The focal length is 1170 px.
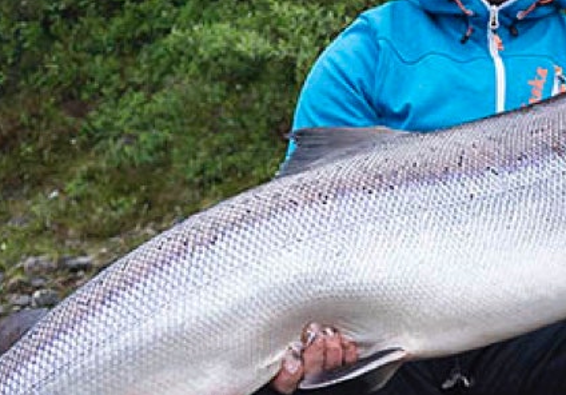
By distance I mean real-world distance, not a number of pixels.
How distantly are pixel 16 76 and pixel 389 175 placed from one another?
9.40 meters

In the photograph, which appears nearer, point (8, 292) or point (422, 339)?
point (422, 339)

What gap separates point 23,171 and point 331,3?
3669 mm

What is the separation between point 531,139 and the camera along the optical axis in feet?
9.62

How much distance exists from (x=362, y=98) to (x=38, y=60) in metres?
8.83

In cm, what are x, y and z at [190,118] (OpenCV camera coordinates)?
(-74, -64, 947)

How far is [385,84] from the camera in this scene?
3.53 meters

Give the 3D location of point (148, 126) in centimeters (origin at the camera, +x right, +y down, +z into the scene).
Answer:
(-114, -61, 1013)

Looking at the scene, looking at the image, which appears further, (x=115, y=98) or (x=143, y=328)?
(x=115, y=98)

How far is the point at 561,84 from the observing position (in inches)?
140

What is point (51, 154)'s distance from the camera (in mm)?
10857

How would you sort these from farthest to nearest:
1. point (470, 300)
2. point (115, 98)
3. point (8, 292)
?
1. point (115, 98)
2. point (8, 292)
3. point (470, 300)

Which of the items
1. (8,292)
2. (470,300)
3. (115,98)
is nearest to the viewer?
(470,300)

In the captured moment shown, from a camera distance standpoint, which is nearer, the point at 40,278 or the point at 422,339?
the point at 422,339

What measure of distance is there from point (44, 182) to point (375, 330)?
802cm

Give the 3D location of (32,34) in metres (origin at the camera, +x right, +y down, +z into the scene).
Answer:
(-2.46, -1.62, 11.78)

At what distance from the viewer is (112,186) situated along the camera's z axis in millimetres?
9913

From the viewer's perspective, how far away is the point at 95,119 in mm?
10683

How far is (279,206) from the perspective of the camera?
2975 mm

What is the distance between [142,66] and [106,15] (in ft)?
3.86

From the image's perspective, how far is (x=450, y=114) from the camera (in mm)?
3459

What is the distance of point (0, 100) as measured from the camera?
11.6 m

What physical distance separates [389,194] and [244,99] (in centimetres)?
604
